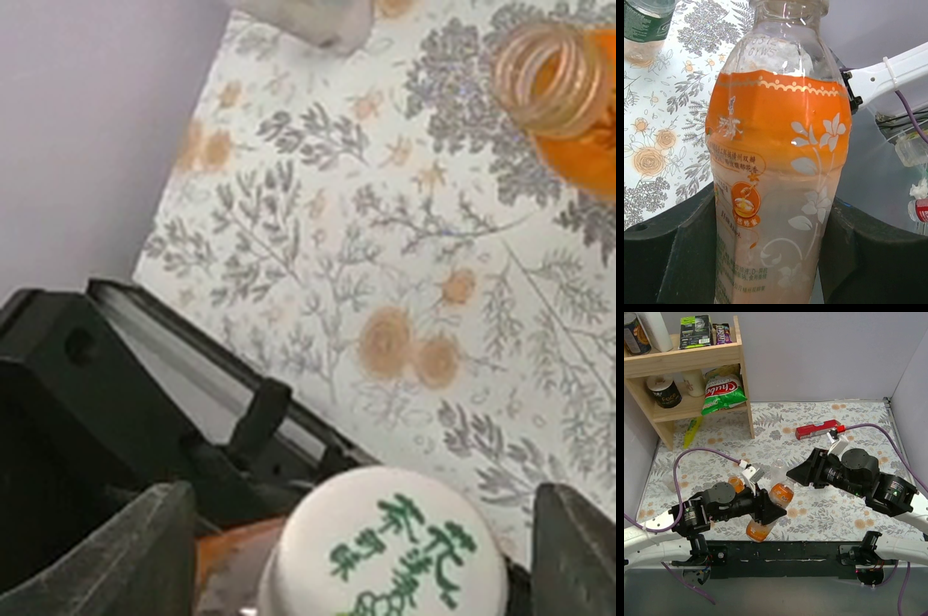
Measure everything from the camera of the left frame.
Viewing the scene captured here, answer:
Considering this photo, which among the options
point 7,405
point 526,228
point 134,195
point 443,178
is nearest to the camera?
point 7,405

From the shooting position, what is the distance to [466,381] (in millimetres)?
567

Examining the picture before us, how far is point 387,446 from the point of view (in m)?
0.60

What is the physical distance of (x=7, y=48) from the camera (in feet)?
2.46

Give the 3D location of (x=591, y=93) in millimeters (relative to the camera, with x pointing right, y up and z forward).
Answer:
(102, 78, 417)

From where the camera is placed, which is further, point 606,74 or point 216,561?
point 606,74

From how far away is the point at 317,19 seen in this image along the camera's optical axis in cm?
65.8

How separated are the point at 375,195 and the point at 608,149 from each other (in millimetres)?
226

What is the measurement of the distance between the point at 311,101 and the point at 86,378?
49.4cm

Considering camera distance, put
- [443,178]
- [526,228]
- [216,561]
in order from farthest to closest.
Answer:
[443,178]
[526,228]
[216,561]

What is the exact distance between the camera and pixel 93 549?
120 millimetres

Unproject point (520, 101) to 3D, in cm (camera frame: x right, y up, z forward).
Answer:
(7.8, 7.6, 42.7)

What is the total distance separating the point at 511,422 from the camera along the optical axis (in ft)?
1.77

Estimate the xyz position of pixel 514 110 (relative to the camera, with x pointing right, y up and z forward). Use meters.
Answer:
(0.077, 0.073, 0.429)

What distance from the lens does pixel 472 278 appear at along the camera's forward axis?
22.71 inches

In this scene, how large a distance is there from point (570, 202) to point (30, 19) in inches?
15.28

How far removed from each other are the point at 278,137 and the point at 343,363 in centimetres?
16.5

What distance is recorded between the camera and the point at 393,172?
0.64 metres

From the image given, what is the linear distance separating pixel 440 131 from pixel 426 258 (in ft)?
0.23

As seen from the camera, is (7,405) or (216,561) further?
(7,405)

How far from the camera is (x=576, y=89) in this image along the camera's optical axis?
415 mm

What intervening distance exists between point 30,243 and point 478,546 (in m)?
0.70

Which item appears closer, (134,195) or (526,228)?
(526,228)
